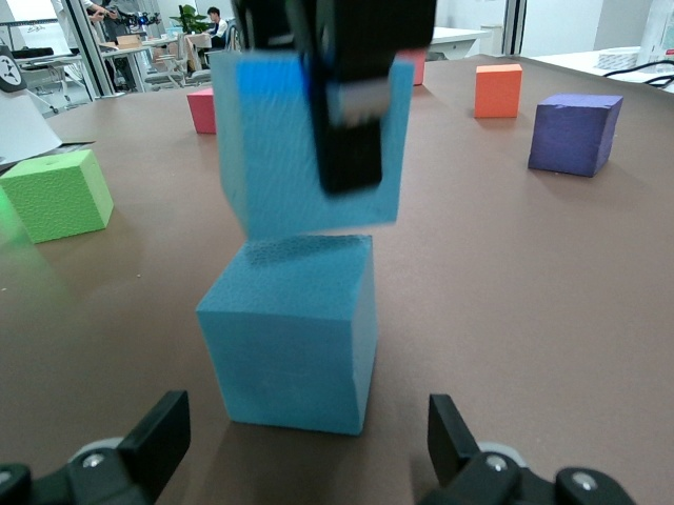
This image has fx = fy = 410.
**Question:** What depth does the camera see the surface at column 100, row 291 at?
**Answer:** 0.281m

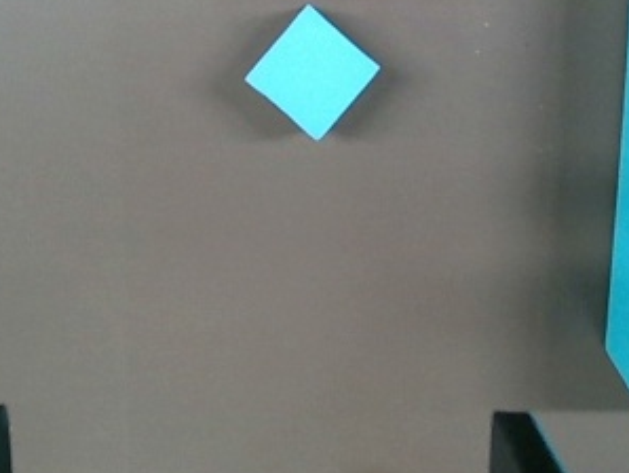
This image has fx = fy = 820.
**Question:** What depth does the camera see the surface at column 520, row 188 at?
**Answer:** 0.568m

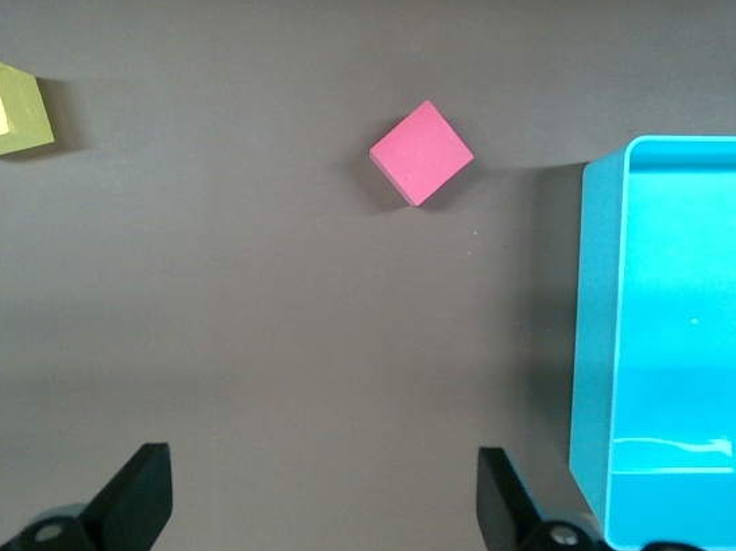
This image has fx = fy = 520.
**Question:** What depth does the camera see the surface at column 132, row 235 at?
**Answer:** 0.480m

